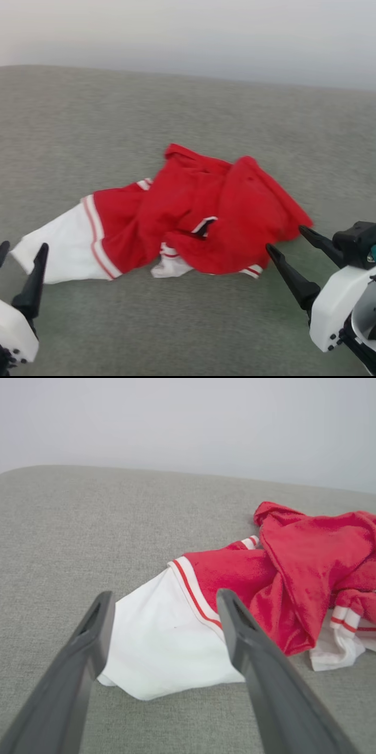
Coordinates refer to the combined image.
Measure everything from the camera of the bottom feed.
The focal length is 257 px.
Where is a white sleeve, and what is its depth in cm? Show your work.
Position in the image: (158, 639)
Endpoints: (115, 685), (207, 621)
Size in pixels = sqrt((207 - 115)^2 + (685 - 621)^2) = 112 px
Actual size ≈ 8.9 cm
Depth = focal length * actual size / size in pixels = 257 * 8.9 / 112 = 20.4 cm
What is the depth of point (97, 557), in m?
0.27
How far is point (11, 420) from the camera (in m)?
0.52
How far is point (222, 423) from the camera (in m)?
0.53
